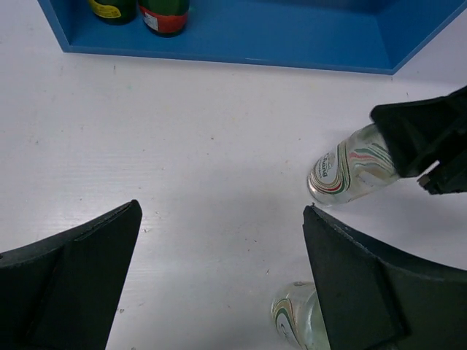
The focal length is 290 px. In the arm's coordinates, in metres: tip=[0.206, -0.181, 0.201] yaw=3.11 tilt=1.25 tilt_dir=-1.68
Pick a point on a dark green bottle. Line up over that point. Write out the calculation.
Dark green bottle: at (111, 11)
Spot straight below the gripper: (187, 250)
Offset right in the image ≈ -0.121 m
Offset up in the image ≈ 0.288 m
Image right, in the arm's axes = (cos(yaw), sin(yaw)) = (cos(3.11), sin(3.11)) = (-1.000, 0.032)
Image up, in the arm's axes = (-sin(yaw), cos(yaw)) = (-0.032, -1.000)
Move = offset right · image right + offset up · image up = -0.121 · (-1.000, 0.032) + 0.288 · (-0.032, -1.000) = (0.112, -0.292) m
Goal = tip + move = (0.206, -0.181) + (0.112, -0.292) = (0.318, -0.473) m
Distance to move = √(0.112² + (-0.292)²) = 0.313 m
Lined up before the move (within 0.02 m)? 0.313 ≥ 0.02, so no
